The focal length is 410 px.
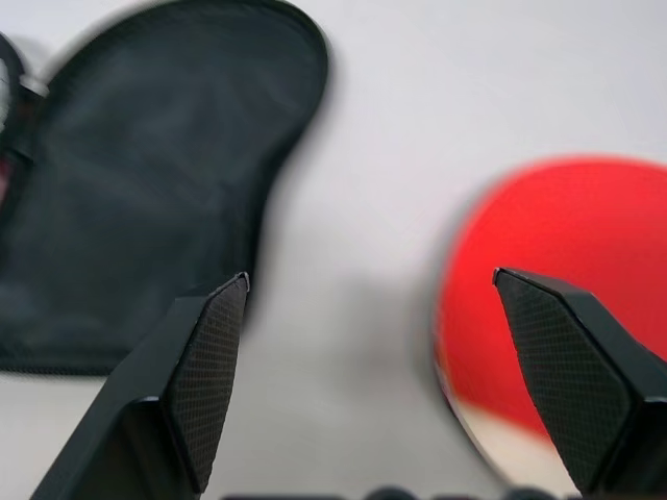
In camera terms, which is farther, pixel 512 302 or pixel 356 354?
pixel 356 354

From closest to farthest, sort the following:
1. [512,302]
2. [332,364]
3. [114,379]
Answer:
1. [114,379]
2. [512,302]
3. [332,364]

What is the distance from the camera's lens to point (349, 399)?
0.16 meters

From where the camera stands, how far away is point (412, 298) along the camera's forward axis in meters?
0.18

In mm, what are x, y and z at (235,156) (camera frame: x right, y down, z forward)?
(-47, -47, 205)

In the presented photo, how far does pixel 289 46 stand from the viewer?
234 mm

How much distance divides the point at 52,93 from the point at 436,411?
9.99 inches

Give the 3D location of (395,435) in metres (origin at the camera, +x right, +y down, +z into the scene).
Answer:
(0.025, 0.069, 0.154)

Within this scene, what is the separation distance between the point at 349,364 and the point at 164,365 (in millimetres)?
110

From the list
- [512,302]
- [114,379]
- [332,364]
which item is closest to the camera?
[114,379]

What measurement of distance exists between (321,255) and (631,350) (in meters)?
0.13

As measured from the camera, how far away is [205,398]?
0.239 feet

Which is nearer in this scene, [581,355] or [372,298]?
[581,355]

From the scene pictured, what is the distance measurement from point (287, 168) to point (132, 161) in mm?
78

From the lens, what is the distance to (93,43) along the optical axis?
238 mm

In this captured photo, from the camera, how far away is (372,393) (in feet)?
0.53

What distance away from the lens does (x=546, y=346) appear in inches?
3.20

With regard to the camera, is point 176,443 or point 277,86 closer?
point 176,443

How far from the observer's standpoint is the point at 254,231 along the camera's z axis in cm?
18.8

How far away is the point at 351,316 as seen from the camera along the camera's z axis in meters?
0.17

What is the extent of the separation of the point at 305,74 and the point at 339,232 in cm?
9.7

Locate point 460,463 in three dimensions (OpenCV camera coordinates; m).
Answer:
(0.048, 0.077, 0.149)
